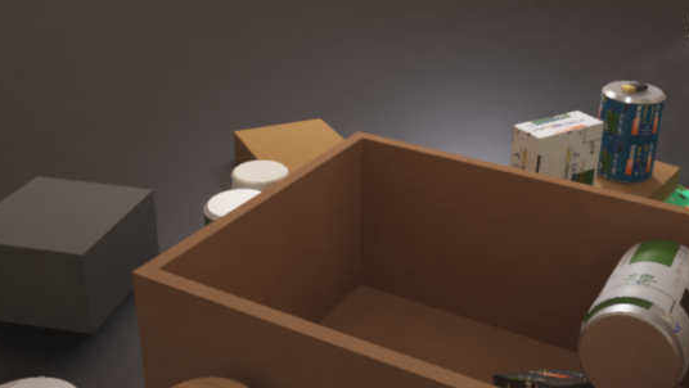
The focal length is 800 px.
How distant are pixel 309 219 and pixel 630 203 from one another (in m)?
0.281

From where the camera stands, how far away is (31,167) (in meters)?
1.122

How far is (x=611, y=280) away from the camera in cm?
60.1

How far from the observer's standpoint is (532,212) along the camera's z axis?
71.0 centimetres

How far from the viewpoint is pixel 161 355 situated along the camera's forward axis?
58.2cm

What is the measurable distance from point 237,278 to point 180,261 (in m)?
0.076

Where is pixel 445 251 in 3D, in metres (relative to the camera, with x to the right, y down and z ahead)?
(0.098, 0.056, 0.778)

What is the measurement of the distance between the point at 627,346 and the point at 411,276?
302 millimetres

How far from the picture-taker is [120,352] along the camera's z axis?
0.762 m

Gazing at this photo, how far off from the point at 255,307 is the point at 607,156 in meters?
0.569

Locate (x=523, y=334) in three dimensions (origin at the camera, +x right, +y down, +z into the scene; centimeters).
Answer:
(17.3, 13.6, 76.7)

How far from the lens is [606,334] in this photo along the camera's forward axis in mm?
544

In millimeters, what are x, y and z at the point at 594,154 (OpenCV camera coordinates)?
(259, -40, 809)

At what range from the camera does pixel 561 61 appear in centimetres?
159.5

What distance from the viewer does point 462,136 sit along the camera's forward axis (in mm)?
1226

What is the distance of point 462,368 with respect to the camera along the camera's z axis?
2.386ft
